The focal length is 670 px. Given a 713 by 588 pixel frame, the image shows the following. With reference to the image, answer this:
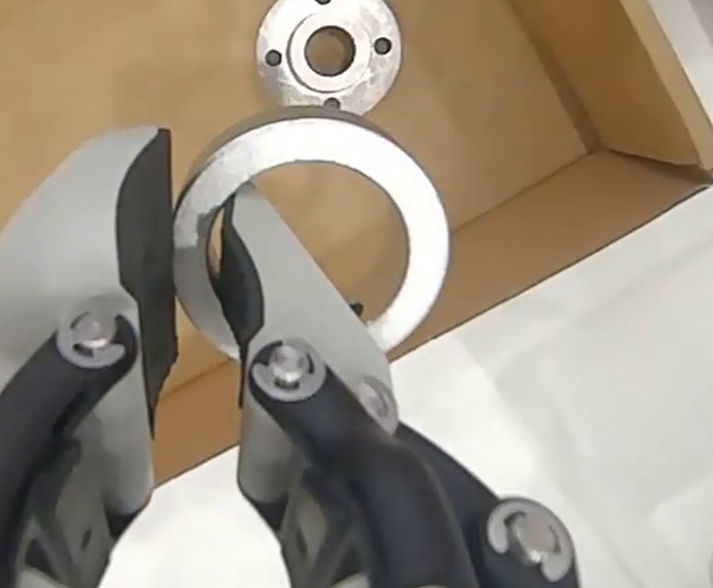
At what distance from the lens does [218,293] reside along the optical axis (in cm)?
12.2

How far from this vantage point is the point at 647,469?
335 mm

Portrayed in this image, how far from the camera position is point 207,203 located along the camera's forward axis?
120mm

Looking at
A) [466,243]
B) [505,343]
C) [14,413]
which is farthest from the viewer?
[505,343]

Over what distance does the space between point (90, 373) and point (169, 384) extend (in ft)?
0.741

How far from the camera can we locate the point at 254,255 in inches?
4.31

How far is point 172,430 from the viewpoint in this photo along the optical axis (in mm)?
269

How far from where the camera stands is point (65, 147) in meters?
0.258

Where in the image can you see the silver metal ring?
[416, 230]

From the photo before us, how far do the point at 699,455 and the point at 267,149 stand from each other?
11.20 inches

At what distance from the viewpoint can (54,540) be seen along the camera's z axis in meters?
0.074

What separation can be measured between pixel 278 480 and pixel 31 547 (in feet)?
0.112

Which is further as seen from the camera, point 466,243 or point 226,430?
point 466,243

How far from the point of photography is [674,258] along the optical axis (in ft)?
0.995

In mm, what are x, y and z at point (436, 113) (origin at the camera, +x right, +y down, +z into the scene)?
(32, -71, 269)

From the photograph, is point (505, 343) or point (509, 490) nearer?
point (505, 343)

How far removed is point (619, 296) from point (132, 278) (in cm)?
25.0

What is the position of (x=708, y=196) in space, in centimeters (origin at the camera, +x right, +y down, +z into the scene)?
(13.8, -4.0, 29.6)
